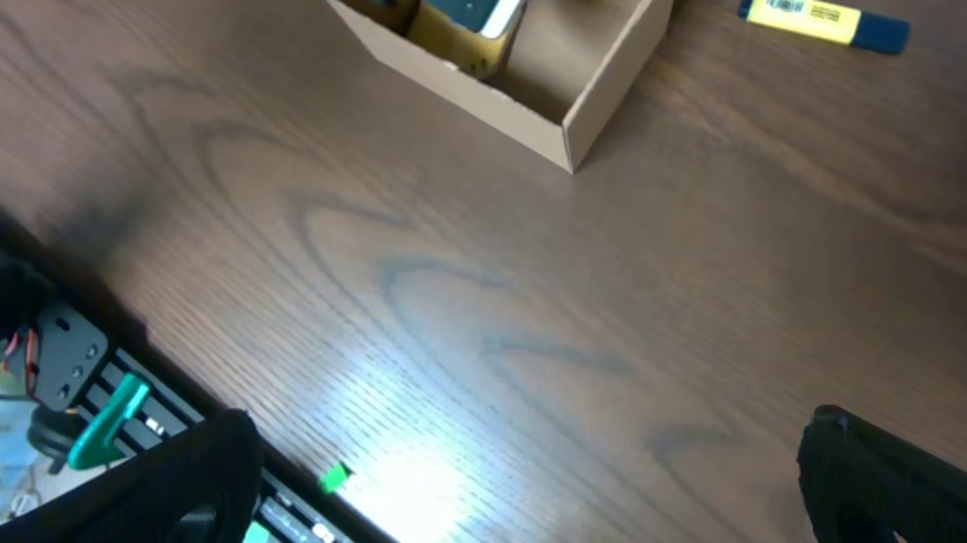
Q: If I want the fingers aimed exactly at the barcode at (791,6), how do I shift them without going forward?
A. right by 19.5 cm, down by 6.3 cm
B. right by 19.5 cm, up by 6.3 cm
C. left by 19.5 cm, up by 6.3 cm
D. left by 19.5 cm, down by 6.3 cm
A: B. right by 19.5 cm, up by 6.3 cm
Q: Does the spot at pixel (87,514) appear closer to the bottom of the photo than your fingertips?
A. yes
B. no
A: A. yes
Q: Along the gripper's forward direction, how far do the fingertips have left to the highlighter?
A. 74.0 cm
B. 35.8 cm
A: B. 35.8 cm
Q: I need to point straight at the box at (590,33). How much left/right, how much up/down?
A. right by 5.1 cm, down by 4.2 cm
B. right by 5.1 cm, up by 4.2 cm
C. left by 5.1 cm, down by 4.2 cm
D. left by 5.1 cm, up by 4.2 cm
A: B. right by 5.1 cm, up by 4.2 cm
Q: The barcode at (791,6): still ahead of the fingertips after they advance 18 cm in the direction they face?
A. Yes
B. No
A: A. Yes
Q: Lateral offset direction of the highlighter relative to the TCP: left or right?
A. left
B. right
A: B. right
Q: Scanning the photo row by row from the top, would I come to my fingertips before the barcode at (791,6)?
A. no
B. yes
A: A. no
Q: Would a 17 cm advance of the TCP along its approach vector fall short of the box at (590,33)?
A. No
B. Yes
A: B. Yes
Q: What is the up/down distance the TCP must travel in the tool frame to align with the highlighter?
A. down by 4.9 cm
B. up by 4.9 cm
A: B. up by 4.9 cm
